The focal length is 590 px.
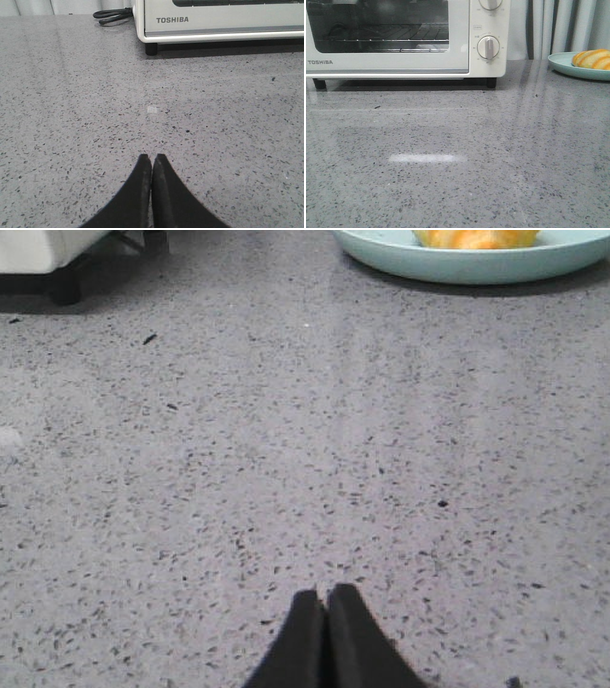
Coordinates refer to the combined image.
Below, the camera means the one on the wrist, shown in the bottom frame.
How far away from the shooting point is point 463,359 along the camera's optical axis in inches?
11.17

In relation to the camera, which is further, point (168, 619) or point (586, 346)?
point (586, 346)

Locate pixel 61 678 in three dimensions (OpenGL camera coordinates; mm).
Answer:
(-64, -57, -158)

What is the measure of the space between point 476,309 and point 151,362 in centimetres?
17.7

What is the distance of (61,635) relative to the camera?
16.9cm

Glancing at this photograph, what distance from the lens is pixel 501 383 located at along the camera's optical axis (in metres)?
0.262

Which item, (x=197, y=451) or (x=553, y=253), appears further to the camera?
(x=553, y=253)

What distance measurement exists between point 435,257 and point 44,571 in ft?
0.833

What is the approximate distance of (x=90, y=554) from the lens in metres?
0.194

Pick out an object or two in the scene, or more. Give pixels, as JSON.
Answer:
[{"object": "plate", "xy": [385, 235]}]

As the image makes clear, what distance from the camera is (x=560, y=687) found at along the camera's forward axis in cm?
14.5

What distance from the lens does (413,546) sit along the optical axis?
18.7 cm

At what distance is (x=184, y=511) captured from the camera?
0.208 m

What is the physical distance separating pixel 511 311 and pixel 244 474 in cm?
18.9

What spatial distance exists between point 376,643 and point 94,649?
104mm

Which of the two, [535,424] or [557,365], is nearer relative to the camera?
[535,424]

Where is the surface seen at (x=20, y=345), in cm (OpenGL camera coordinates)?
(-15.1, 6.0, -32.5)

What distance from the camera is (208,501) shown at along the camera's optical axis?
21.1 cm
